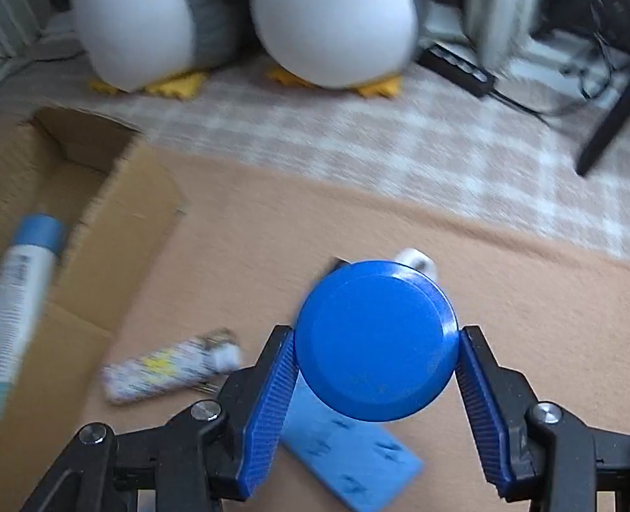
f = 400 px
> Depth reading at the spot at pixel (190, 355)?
19.3cm
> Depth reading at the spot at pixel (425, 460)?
16.3cm
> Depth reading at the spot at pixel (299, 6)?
21.1cm
